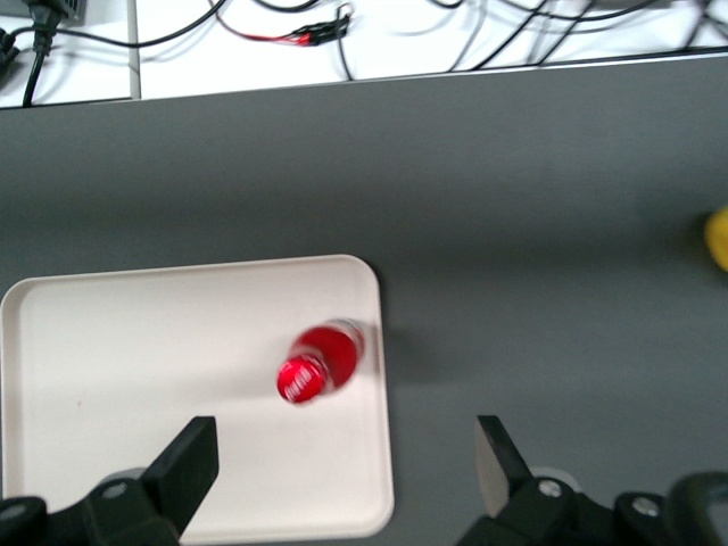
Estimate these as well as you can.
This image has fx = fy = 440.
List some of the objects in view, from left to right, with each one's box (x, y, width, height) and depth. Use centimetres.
- white tray: [0, 256, 394, 289], 43.4 cm
- red bottle: [278, 320, 86, 84], 27.9 cm

